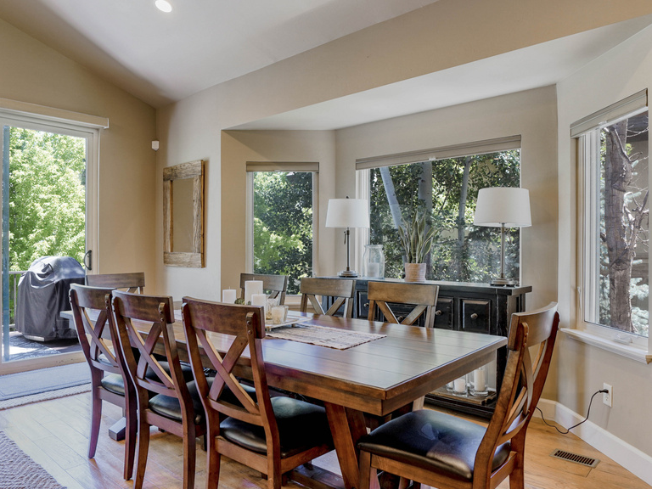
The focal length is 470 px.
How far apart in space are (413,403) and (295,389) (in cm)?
67

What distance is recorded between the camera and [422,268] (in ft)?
11.6

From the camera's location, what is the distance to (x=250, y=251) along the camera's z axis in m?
4.61

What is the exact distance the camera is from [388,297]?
8.59 feet

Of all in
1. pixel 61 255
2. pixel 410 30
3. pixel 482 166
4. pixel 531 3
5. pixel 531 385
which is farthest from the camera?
pixel 61 255

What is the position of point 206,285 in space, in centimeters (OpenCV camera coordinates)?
(-116, 40, 456)

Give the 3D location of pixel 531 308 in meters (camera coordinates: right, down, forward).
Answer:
(1.46, 0.46, 3.36)

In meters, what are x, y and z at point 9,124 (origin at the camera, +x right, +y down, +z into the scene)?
(-2.84, -1.08, 4.19)

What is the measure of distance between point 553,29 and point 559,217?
1.23 metres

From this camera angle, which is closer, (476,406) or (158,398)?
(158,398)

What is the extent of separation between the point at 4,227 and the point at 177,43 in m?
2.23

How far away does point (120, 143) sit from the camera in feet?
16.1

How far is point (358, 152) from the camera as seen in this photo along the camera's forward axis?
14.1 feet

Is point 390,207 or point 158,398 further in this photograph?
point 390,207

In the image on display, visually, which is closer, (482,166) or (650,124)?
(650,124)

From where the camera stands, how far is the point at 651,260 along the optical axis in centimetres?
230

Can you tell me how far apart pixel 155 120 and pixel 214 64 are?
1449 mm

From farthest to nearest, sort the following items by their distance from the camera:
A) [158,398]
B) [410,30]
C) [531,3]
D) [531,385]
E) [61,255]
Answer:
[61,255] → [410,30] → [531,3] → [158,398] → [531,385]

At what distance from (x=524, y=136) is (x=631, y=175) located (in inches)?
32.1

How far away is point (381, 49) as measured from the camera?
10.5 feet

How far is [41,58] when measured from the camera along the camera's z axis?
4333 mm

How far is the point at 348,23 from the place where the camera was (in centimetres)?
330

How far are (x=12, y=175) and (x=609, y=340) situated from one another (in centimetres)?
482
